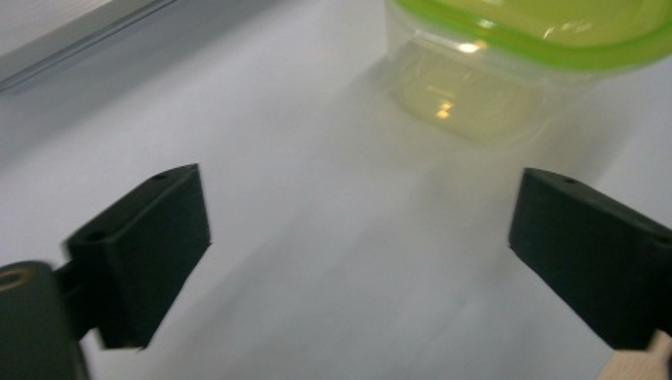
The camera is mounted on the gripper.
<question>which is deeper pixel (284, 208) or pixel (615, 27)
Answer in JSON.</question>
<answer>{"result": "pixel (615, 27)"}</answer>
<question>Next, the distance between pixel (582, 178) and pixel (623, 105). Measure in cm. Answer in JSON.</question>
<answer>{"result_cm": 5.0}</answer>
<question>What's the z-distance of pixel (463, 83) from the camera (cm)? Answer in JSON.</question>
<answer>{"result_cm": 16.4}</answer>
<question>depth of pixel (531, 197)
Measure in cm. Answer in JSON.</question>
<answer>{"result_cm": 8.6}</answer>
